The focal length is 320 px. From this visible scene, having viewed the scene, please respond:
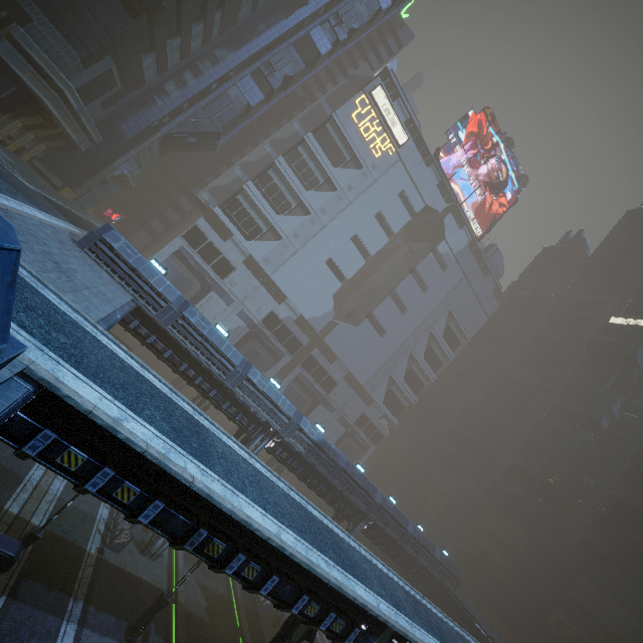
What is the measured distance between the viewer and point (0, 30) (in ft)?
66.8

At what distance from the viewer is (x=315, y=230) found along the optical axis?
5012cm

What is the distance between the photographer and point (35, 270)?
930 cm

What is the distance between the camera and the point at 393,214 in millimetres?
55438

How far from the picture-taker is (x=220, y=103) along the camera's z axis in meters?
37.8

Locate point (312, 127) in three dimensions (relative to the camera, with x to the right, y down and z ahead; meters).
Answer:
(-1.35, -30.63, 50.66)

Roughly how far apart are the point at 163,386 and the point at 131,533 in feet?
58.2

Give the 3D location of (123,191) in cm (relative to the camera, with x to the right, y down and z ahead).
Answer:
(-3161, -2073, 5122)

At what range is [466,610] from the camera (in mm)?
30875

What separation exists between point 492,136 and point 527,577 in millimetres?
71612

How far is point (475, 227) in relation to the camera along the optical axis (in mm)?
63312

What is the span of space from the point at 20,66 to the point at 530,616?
70942 millimetres

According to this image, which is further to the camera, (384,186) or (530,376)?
(530,376)

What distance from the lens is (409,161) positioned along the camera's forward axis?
55219mm

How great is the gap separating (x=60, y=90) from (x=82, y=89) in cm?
416

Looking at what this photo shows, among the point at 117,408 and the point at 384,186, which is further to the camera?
the point at 384,186

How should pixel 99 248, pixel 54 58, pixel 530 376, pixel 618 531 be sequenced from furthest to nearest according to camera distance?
1. pixel 530 376
2. pixel 618 531
3. pixel 54 58
4. pixel 99 248

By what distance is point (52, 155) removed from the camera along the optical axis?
99.2 ft

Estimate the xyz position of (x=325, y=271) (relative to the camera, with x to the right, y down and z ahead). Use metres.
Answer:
(0.57, -8.01, 51.78)

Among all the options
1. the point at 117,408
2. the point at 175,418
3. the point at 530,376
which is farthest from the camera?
the point at 530,376

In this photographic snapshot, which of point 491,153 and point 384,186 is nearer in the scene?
point 384,186

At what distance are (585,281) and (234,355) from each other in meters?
78.3

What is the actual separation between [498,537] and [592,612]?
451 inches
